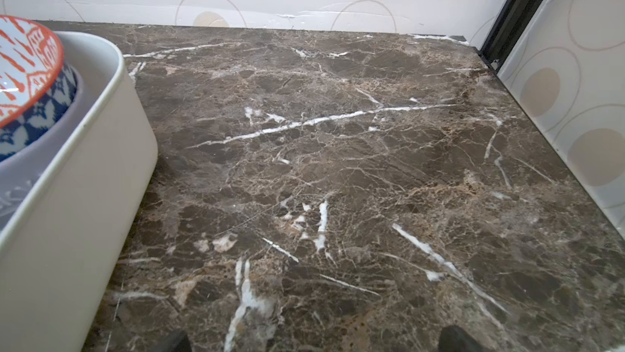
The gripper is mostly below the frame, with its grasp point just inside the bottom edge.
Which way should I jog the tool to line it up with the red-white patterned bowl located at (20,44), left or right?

Should be left.

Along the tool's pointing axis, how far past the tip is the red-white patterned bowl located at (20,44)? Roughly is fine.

12 cm ahead.

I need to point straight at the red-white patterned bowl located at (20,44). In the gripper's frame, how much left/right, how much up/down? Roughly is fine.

Move the gripper 18 cm to the left and 9 cm up.

